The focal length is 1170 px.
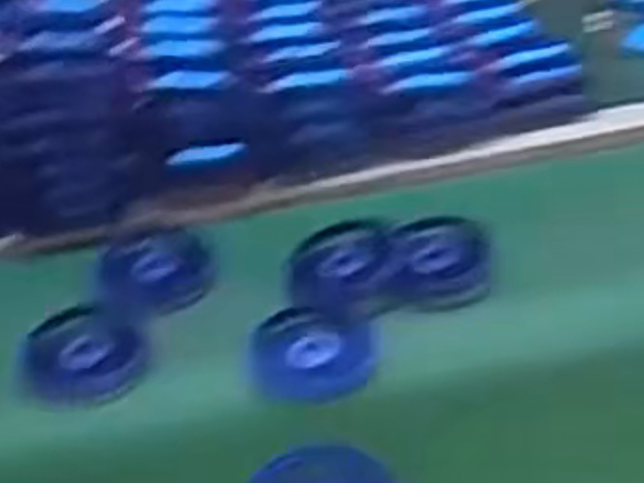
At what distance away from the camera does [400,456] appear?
743mm

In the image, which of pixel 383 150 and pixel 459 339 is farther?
pixel 383 150

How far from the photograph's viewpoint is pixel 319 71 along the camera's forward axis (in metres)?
0.935

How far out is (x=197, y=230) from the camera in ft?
2.851

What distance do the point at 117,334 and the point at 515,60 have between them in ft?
1.304

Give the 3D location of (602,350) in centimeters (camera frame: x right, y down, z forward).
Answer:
(18.2, 7.1, 75.7)

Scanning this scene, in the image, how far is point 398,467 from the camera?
0.740 metres

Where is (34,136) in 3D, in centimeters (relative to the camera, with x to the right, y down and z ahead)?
(-21.4, -7.8, 86.8)

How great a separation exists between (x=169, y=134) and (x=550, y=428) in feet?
1.193

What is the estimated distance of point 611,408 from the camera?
0.744m

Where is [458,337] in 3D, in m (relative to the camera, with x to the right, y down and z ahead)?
(0.091, 0.064, 0.778)

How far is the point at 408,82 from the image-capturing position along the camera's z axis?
0.933 m

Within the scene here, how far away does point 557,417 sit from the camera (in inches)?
29.43

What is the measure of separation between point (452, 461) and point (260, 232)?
225 mm

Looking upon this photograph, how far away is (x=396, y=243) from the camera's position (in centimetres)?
83.2

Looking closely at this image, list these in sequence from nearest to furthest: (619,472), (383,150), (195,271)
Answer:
(619,472)
(195,271)
(383,150)

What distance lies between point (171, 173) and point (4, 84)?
0.140 meters

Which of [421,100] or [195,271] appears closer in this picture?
[195,271]

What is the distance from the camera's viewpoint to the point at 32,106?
34.33 inches

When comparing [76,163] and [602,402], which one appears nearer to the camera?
[602,402]

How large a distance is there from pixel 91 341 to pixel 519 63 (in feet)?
1.359

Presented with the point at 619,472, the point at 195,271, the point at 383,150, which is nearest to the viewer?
the point at 619,472

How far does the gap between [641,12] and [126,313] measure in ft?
1.814
